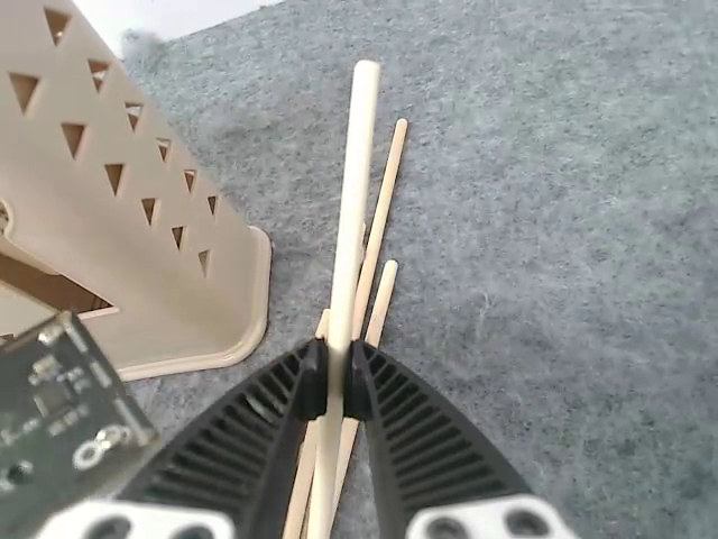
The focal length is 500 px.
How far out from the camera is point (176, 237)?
17.6cm

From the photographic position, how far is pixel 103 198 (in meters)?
0.145

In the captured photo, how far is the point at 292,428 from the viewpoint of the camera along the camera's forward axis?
105 mm

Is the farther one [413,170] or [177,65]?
[177,65]

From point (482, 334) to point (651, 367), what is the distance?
5.7 cm

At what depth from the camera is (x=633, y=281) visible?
0.615 feet

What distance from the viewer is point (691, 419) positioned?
0.529 ft

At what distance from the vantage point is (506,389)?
183mm

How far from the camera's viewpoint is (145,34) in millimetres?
379

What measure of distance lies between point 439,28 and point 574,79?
0.091 meters

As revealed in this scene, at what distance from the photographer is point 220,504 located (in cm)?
8.0

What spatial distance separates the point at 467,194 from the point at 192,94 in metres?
0.210

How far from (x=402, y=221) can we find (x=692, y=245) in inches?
4.49

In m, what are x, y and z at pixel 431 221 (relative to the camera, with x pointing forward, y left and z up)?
(0.227, -0.027, 0.022)

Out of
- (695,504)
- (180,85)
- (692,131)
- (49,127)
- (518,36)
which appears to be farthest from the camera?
(180,85)

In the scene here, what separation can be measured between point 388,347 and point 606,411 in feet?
0.264

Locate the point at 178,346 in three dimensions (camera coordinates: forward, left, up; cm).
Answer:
(20.8, 7.8, -3.1)

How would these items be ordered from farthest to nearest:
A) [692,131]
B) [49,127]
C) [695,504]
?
[692,131]
[695,504]
[49,127]

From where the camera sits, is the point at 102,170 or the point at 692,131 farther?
the point at 692,131

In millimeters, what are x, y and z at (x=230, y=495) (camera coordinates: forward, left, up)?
(82, 22, -36)

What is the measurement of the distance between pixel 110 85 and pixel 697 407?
210mm

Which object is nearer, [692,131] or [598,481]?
[598,481]

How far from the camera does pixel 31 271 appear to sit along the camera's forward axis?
165mm
